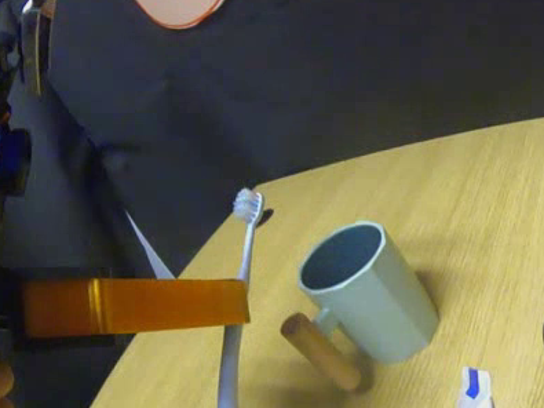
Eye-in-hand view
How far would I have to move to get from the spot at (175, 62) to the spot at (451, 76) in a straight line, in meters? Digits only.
0.450
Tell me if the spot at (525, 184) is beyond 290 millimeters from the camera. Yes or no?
yes
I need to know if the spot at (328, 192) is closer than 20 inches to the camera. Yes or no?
no
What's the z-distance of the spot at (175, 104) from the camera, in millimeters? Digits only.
754
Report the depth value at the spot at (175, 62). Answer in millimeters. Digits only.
710
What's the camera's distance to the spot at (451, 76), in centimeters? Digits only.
51.5
